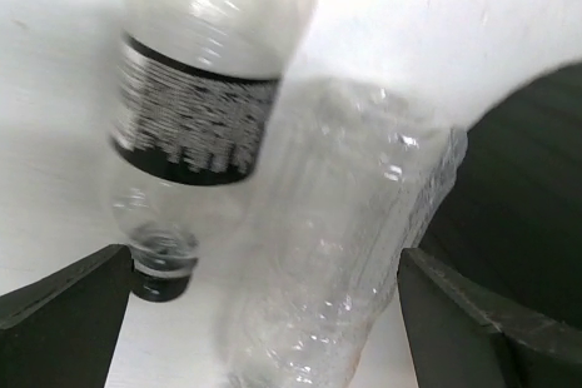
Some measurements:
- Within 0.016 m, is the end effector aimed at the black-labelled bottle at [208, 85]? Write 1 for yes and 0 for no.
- 0
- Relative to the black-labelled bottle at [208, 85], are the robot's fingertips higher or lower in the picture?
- lower
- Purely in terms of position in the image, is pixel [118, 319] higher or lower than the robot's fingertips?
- lower
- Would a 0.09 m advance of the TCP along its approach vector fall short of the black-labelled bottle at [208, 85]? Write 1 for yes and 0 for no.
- 0
